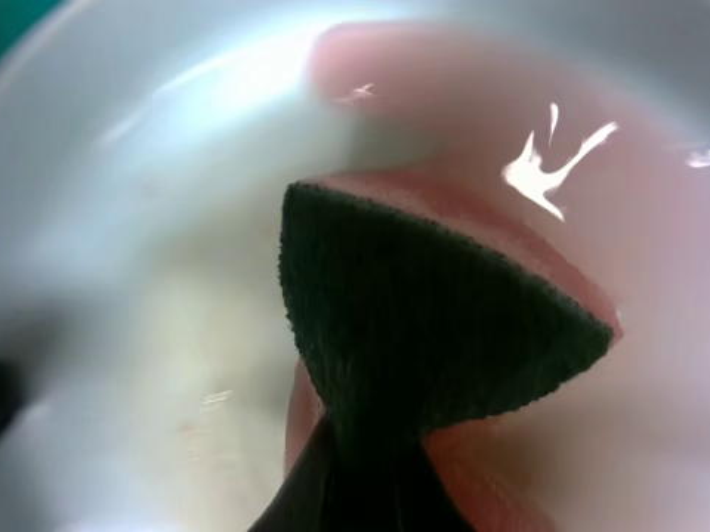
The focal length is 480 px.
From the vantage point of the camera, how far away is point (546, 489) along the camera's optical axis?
97 millimetres

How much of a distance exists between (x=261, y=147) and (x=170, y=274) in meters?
0.035

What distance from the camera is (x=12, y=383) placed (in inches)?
4.20

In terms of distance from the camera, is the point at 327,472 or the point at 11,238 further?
the point at 11,238

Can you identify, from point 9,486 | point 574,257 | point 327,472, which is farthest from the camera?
point 9,486

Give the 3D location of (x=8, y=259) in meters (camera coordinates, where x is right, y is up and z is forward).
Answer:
(-0.078, 0.002, 0.109)

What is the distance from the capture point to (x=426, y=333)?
8.1cm

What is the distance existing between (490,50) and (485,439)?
7.4cm

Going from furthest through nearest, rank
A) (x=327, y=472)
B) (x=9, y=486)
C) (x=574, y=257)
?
1. (x=9, y=486)
2. (x=574, y=257)
3. (x=327, y=472)

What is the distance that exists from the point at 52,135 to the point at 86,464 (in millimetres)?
75

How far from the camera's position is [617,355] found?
9.2cm

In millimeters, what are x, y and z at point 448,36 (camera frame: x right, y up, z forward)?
(17, 42, 87)

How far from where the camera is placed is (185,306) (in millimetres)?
106

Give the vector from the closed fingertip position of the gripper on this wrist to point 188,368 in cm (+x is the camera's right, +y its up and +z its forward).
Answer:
(-3.8, 1.2, 1.2)

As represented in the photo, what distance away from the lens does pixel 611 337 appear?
0.091m

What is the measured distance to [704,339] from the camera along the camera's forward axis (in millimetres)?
87

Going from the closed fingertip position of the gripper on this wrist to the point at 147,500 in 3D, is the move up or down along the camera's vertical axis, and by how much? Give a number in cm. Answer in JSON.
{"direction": "down", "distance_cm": 1.8}

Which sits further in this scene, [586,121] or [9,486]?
[9,486]

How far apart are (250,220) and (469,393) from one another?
0.055m

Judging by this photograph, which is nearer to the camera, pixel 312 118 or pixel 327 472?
pixel 327 472

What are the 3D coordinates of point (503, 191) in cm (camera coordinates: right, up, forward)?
(2.9, 1.4, 9.2)

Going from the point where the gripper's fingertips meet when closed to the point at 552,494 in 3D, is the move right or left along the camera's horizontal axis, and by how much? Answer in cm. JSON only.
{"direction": "right", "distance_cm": 3.9}

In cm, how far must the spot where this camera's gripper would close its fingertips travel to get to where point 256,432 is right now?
2.5

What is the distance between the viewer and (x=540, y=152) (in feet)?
0.293

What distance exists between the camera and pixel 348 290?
0.078 metres

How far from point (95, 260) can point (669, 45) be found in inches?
4.77

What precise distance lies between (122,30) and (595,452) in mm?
129
